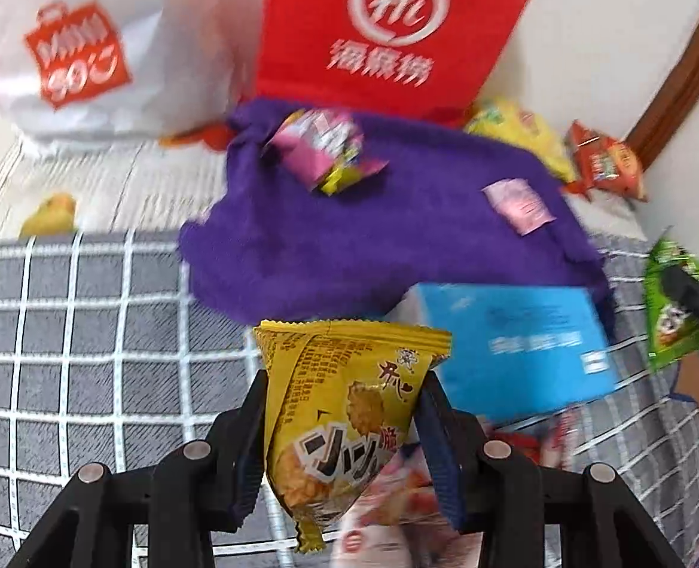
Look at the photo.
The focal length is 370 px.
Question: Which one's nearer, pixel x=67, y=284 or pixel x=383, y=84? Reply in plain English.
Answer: In this photo, of pixel x=67, y=284 and pixel x=383, y=84, the one closer to the camera is pixel x=67, y=284.

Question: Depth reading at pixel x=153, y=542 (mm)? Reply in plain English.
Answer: As far as I can tell, pixel x=153, y=542 is 44 millimetres from the camera.

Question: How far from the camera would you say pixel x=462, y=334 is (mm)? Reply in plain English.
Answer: Along the camera's viewing axis, pixel x=462, y=334 is 193 millimetres out.

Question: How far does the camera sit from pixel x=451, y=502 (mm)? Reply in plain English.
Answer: From the lens, pixel x=451, y=502 is about 68 millimetres away.

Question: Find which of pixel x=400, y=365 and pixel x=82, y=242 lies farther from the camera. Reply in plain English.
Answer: Of pixel x=400, y=365 and pixel x=82, y=242, the one sitting further away is pixel x=82, y=242.

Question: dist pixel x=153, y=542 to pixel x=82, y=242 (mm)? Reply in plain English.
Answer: Pixel x=153, y=542 and pixel x=82, y=242 sit about 241 millimetres from each other.

